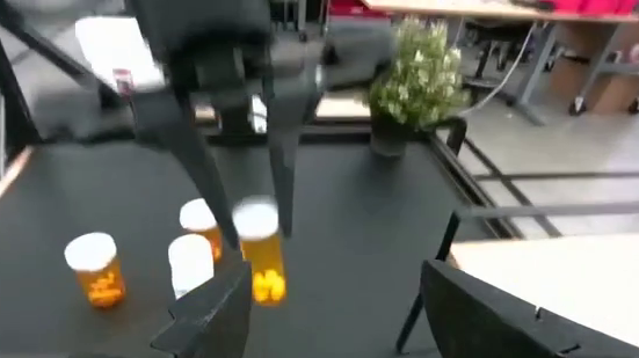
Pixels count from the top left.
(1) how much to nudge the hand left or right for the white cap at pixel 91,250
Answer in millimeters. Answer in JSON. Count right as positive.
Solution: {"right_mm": -219}
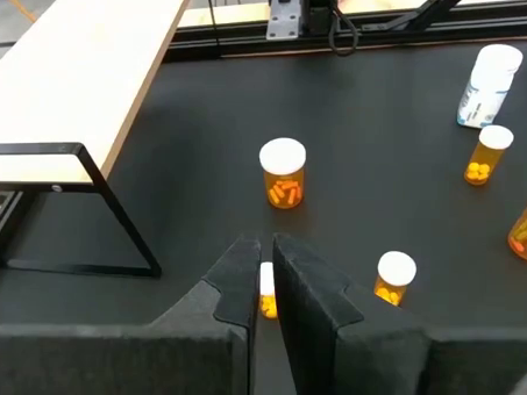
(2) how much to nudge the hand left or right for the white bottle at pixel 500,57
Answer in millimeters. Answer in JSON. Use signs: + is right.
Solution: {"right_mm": 274}
